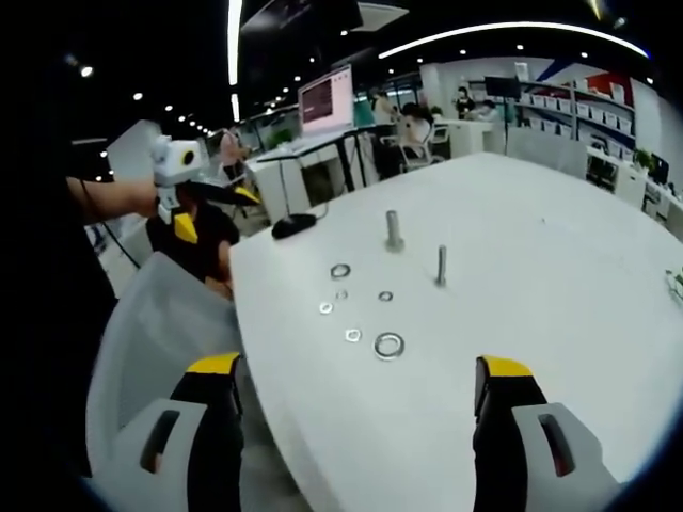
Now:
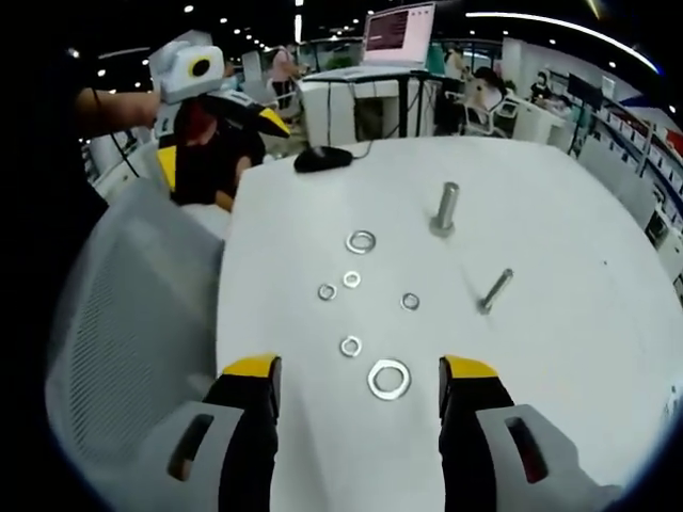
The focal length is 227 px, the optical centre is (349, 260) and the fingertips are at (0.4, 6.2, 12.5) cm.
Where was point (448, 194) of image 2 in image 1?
[391, 219]
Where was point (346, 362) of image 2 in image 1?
[353, 346]
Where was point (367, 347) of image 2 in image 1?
[365, 332]
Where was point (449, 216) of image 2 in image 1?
[397, 234]
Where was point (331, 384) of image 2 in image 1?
[347, 363]
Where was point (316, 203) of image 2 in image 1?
[297, 256]
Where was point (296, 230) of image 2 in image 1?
[289, 278]
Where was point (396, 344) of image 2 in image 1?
[385, 323]
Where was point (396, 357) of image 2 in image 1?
[388, 332]
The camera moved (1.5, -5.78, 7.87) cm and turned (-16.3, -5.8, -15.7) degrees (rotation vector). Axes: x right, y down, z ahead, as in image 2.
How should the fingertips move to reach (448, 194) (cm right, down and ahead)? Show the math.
Match in image 1: (391, 219)
Lens distortion: too large to triangulate
Depth ≈ 21.3 cm
Right of the camera ≈ 10.3 cm
Down from the camera ≈ -6.8 cm
From the fingertips = (right, down, depth) − fingertips = (10.3, -6.8, 21.3) − (0.4, 6.2, 12.5) = (9.9, -13.0, 8.8) cm
Is that point where the fingertips would close? no
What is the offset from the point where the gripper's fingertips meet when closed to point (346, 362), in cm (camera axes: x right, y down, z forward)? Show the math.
Match in image 1: (353, 346)
Lens distortion: small
Corrected for the turn = (353, 346) rotated by (16.3, 5.8, 15.7) degrees = (361, 280)
Disparity in y = 280 − 362 = -82 px
Pixels from centre = 280 − 260 = 20 px
Depth = (focal length × move down − pixels from centre × move ahead) ÷ disparity = (227 × (-5.78) − 20 × 7.87) ÷ (-82) = (-1312.06 − 157.4) ÷ (-82) = -1469.46 ÷ (-82) = 17.9 cm
Right of the camera ≈ -0.2 cm
Down from the camera ≈ 8.7 cm
From the fingertips = (right, down, depth) − fingertips = (-0.2, 8.7, 17.9) − (0.4, 6.2, 12.5) = (-0.6, 2.5, 5.4) cm
Is that point where the fingertips would close? no
